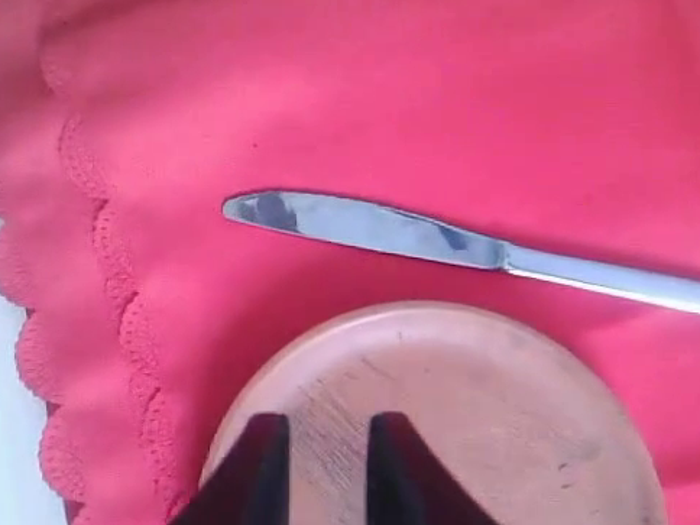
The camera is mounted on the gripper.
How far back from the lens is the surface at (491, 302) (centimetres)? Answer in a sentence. Seen from the camera, the surface at (491, 302) lies at a depth of 25.4 centimetres.
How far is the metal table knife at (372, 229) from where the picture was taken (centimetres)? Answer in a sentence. Measured from the camera, the metal table knife at (372, 229) is 25.7 centimetres away.
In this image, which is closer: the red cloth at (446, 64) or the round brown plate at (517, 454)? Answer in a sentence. Of the red cloth at (446, 64) and the round brown plate at (517, 454), nearest the camera position is the round brown plate.
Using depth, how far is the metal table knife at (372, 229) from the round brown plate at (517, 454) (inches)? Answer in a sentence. The actual distance between the metal table knife at (372, 229) and the round brown plate at (517, 454) is close to 3.5 inches.
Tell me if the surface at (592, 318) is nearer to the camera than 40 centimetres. yes
